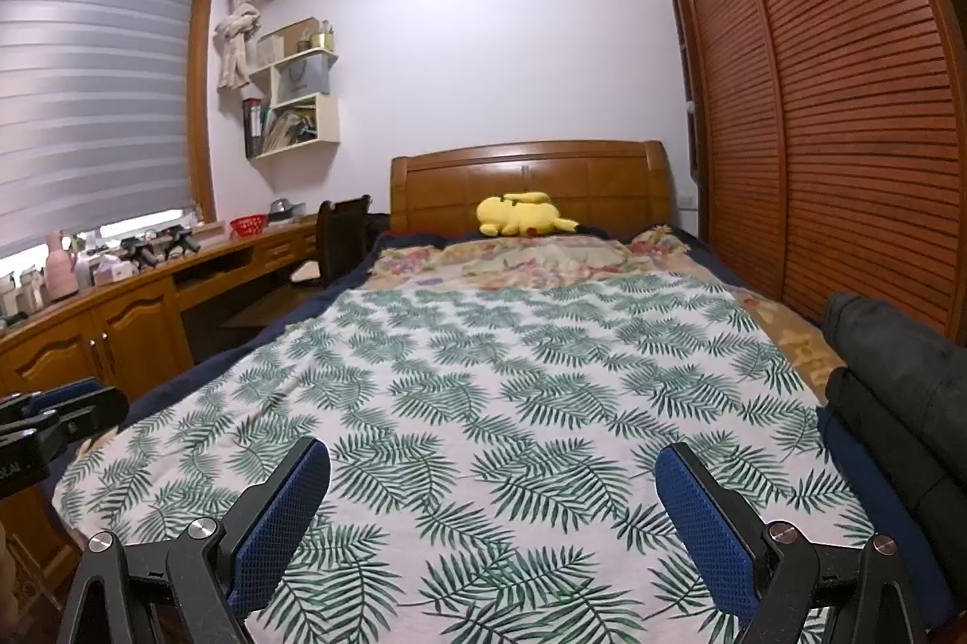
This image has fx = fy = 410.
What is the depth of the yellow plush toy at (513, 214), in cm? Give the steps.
Actual size ≈ 38.1 cm
Opposite edges: (477, 217), (558, 211)
Size in pixels = √((558 − 477)² + (217 − 211)²) = 81 px
Depth = focal length × actual size ÷ size in pixels = 410 × 38.1 ÷ 81 = 192.9 cm
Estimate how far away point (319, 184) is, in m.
2.255
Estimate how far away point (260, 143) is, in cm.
198.3
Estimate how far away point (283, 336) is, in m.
1.044
